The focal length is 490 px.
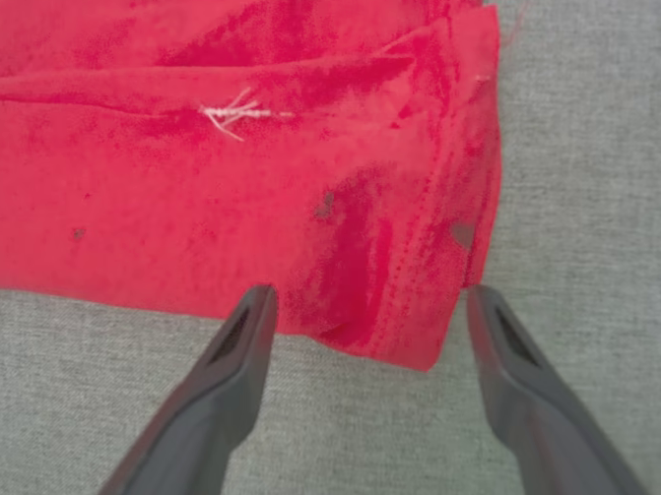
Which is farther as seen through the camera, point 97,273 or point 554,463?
point 97,273

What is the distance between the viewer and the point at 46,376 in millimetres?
163

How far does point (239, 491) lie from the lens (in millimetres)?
150

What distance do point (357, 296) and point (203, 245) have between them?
49 millimetres

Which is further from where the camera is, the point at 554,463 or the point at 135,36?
the point at 135,36

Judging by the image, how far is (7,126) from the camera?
0.165m

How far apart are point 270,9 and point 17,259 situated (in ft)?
0.371

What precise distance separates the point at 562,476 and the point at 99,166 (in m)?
0.152

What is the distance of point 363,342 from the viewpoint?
136mm

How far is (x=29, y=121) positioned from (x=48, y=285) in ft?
0.178

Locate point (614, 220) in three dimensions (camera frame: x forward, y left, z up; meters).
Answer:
(0.138, -0.084, 0.008)

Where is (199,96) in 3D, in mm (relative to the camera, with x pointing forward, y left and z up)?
(153, 40, 46)

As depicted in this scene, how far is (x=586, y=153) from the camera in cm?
14.2

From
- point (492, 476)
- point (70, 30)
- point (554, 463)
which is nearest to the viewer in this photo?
point (554, 463)

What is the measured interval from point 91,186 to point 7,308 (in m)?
0.053

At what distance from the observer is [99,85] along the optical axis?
0.160 m

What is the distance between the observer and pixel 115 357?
159 mm

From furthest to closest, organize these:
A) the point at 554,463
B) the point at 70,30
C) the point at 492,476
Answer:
the point at 70,30, the point at 492,476, the point at 554,463

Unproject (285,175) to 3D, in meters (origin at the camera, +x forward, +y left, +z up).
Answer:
(0.143, 0.013, 0.021)

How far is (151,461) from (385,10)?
0.139 meters

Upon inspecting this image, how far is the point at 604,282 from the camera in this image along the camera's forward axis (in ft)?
0.449

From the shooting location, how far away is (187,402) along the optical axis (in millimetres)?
77

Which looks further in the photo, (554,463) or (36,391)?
(36,391)
